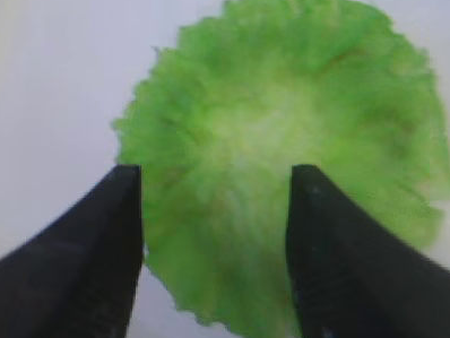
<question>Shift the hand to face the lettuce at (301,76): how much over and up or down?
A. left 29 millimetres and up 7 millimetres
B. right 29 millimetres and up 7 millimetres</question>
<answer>B. right 29 millimetres and up 7 millimetres</answer>
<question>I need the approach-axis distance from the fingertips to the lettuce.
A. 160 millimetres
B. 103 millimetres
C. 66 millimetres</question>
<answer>C. 66 millimetres</answer>
